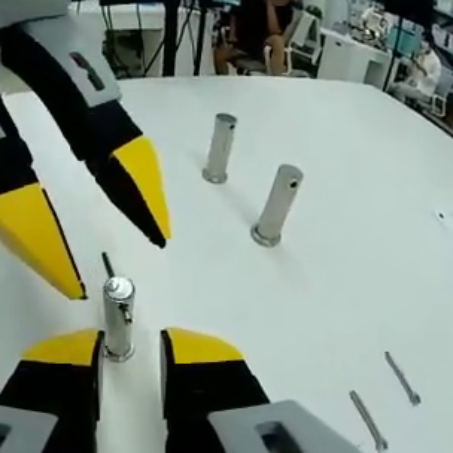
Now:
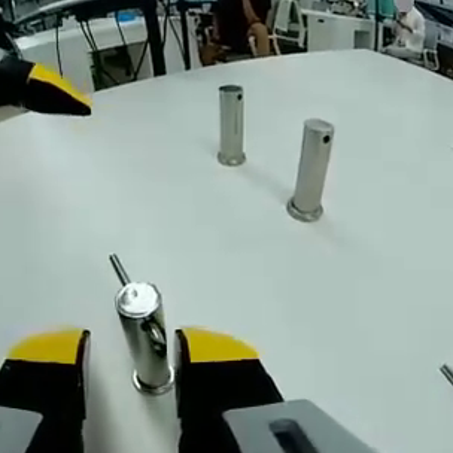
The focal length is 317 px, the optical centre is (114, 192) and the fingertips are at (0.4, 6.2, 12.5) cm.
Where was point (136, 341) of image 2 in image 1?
[112, 318]
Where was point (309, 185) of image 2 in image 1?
[272, 218]
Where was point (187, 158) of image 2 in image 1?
[175, 168]
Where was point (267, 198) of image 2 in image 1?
[236, 219]
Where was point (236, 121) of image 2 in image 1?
[224, 147]
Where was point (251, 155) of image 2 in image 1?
[231, 177]
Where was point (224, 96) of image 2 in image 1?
[219, 123]
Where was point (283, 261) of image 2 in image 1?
[236, 277]
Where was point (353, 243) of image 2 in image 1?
[300, 275]
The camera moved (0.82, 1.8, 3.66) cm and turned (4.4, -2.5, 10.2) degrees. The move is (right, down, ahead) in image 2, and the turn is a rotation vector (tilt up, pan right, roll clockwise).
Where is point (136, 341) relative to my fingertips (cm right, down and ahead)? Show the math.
In image 1: (112, 318)
Lens distortion: large, but it has little effect on this depth
Without the rotation = (112, 318) rotated by (-4.4, 2.5, -10.2) degrees = (151, 344)
Parallax in x = 151 - 136 = 15 px
Pixels from centre = 151 - 114 = 37 px
Depth = (focal length * move right - pixels from centre * move ahead) / parallax = (317 * 0.82 - 37 * 3.66) / 15 = (259.94 - 135.42) / 15 = 124.52 / 15 = 8.3 cm
Right of the camera ~ 0.6 cm
Down from the camera ~ 4.3 cm
Offset = (right, down, depth) - fingertips = (0.6, 4.3, 8.3) - (0.4, 6.2, 12.5) = (0.2, -1.9, -4.2) cm
Would the fingertips close on that exact spot? no
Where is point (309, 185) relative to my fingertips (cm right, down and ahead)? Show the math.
In image 1: (272, 218)
Lens distortion: large, but it has little effect on this depth
Without the rotation = (272, 218) rotated by (-4.4, 2.5, -10.2) degrees = (295, 213)
Parallax in y = 213 - 185 = 28 px
Pixels from centre = 213 - 192 = 21 px
Depth = (focal length * move down - pixels from centre * move ahead) / parallax = (317 * 1.8 - 21 * 3.66) / 28 = (570.6 - 76.86) / 28 = 493.74 / 28 = 17.6 cm
Right of the camera ~ 12.5 cm
Down from the camera ~ -0.4 cm
Offset = (right, down, depth) - fingertips = (12.5, -0.4, 17.6) - (0.4, 6.2, 12.5) = (12.1, -6.6, 5.1) cm
Would the fingertips close on that exact spot? no
